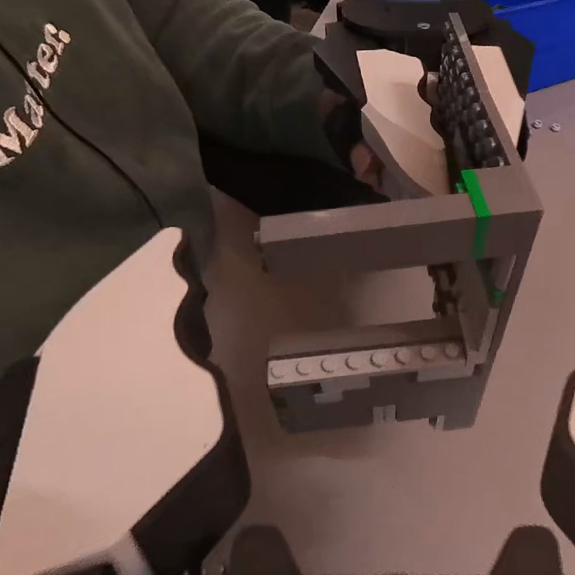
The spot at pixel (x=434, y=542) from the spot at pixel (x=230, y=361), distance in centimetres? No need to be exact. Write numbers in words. fifteen centimetres
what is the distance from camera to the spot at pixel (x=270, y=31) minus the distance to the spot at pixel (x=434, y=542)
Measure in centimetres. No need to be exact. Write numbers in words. thirteen centimetres
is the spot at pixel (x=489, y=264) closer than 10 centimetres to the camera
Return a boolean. false
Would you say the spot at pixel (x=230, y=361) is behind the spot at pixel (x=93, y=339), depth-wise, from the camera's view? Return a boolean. true
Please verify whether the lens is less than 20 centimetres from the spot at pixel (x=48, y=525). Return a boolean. true
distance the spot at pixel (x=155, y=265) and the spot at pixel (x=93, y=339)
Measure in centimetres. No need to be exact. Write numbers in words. two centimetres
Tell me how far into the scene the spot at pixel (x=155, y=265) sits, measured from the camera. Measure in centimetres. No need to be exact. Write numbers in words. eleven centimetres
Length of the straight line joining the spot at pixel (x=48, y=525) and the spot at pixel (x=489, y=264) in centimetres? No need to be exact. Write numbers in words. eleven centimetres
